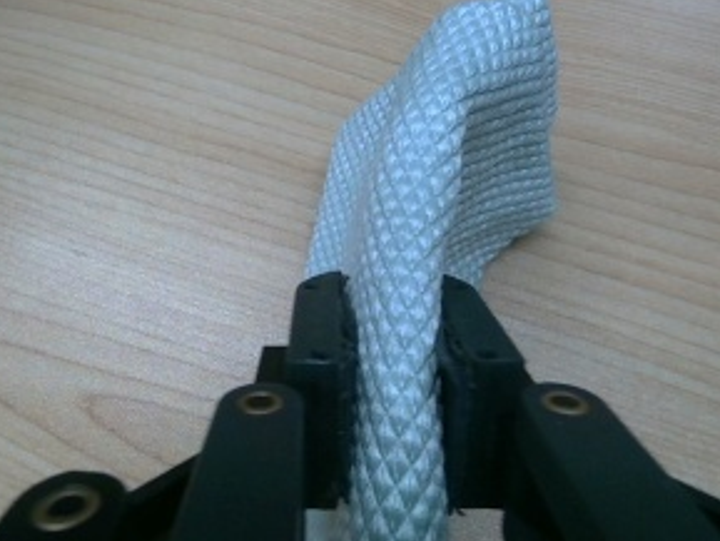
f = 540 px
<question>I'd like the distance from the camera to the pale diamond-textured cloth at (429, 245). Roughly is fine.</question>
<answer>Its depth is about 84 mm.</answer>
<question>At what distance from the camera does the point at (424, 377) appear? Roughly is fine.</question>
<answer>Estimated at 79 mm.</answer>
<question>Let me know the depth of the point at (305, 88). Roughly is fine.</question>
<answer>I'd estimate 169 mm.</answer>
<question>If you measured from the camera, would the point at (355, 16) or the point at (78, 400) be closer?</question>
<answer>The point at (78, 400) is the nearer one.</answer>
<question>how far the pale diamond-textured cloth at (429, 245) from the point at (36, 367)
Roughly is fine.</question>
<answer>I'd say 103 mm.</answer>
<question>If I'm looking through this camera, how far away is the point at (36, 367)? Roughly is fine.</question>
<answer>Approximately 128 mm.</answer>
<question>distance the point at (3, 380) and the point at (424, 377)
Roughly is fine.</question>
<answer>Best guess: 107 mm.</answer>
<question>I'd like the distance from the camera to the point at (526, 420). Roughly is fine.</question>
<answer>Roughly 67 mm from the viewpoint.</answer>
